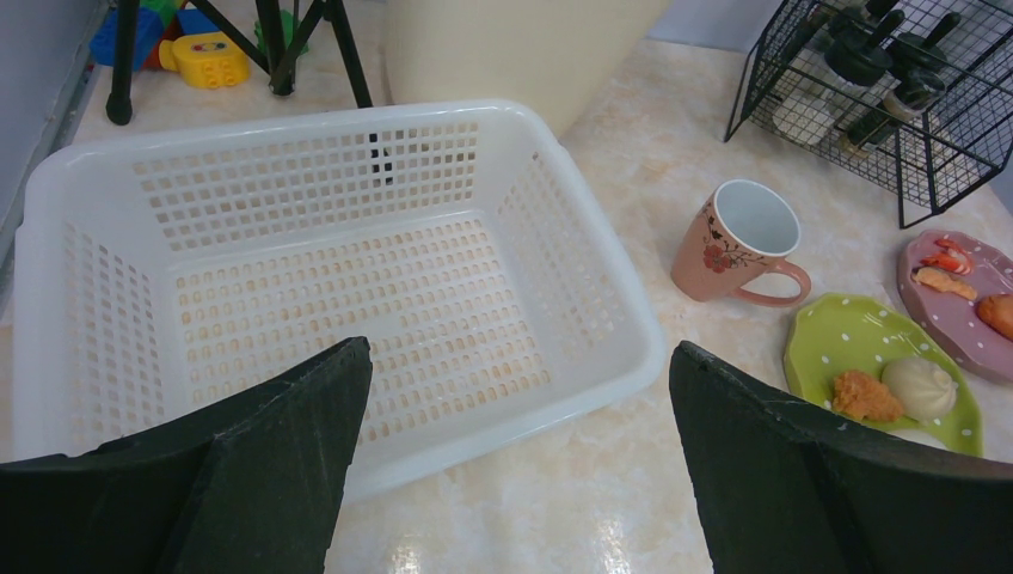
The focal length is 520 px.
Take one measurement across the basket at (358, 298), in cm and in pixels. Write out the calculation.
True size ≈ 35.4 cm
Edges: (15, 340), (637, 277)
Size in pixels = √((637 - 15)² + (340 - 277)²) = 625 px
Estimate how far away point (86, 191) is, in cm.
31.6
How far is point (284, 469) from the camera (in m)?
0.095
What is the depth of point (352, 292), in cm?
42.3
